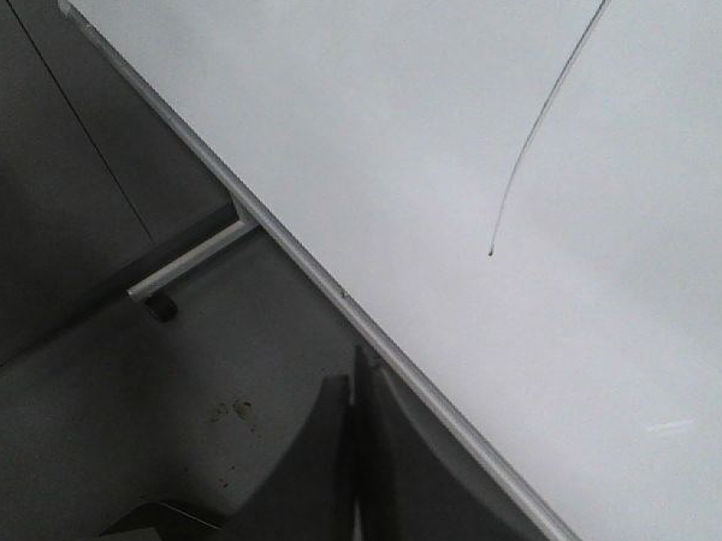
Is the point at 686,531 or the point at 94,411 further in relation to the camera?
the point at 94,411

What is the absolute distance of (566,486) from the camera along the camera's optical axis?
1.216 ft

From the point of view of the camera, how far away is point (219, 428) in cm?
113.1

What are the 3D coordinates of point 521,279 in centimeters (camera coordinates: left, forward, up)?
(-9.7, 36.1, -0.5)

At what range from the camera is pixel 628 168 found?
11.89 inches

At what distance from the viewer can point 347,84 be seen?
0.422 m

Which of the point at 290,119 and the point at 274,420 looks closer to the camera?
the point at 290,119

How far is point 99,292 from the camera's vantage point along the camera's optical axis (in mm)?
1221

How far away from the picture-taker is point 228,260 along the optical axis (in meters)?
1.336

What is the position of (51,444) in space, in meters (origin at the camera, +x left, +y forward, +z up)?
(0.587, 1.127, -0.329)

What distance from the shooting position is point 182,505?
1022mm

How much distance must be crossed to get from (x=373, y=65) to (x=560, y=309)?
0.202m

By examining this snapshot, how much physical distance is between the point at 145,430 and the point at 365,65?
0.949 metres

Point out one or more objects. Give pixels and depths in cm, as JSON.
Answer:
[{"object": "caster", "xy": [161, 307], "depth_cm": 125.7}, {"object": "dark floor", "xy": [86, 403], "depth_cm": 117.3}]

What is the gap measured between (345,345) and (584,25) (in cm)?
95.4

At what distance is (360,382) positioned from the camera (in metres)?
0.109

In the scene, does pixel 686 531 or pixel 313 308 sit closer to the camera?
pixel 686 531

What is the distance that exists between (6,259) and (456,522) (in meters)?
1.121
